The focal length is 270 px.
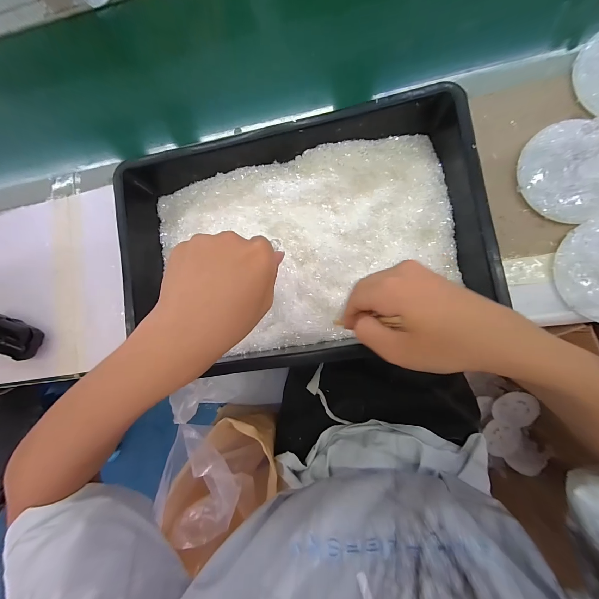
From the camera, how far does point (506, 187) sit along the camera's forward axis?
0.352 metres

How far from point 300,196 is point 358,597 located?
15.02 inches

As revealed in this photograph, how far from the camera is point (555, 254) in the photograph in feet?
1.094

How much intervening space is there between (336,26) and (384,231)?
2.578 feet

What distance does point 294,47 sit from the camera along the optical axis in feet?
2.505

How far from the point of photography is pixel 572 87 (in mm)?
349

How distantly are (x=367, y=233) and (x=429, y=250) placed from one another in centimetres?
7.8

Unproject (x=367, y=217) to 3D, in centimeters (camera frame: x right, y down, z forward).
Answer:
(8.8, -10.5, 34.4)

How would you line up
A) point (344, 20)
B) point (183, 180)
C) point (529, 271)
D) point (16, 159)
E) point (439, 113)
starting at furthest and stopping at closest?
point (16, 159)
point (344, 20)
point (183, 180)
point (529, 271)
point (439, 113)

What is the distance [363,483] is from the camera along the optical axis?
1.111 ft

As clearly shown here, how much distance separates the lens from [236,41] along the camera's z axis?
0.697 m

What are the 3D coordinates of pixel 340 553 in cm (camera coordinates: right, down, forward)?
(3.7, 23.0, 24.1)

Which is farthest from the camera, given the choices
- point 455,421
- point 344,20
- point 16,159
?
point 16,159

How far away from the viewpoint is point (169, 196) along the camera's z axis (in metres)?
0.392

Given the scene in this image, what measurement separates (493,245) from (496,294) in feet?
0.163

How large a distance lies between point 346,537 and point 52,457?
0.284 meters

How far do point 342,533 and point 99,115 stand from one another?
1391 mm

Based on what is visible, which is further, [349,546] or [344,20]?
[344,20]

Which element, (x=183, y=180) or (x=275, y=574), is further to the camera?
(x=183, y=180)

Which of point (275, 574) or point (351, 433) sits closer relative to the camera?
point (275, 574)

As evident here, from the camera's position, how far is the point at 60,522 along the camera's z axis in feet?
0.813

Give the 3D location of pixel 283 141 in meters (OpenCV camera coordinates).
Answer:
(-0.020, -0.196, 0.331)

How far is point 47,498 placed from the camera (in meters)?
0.242
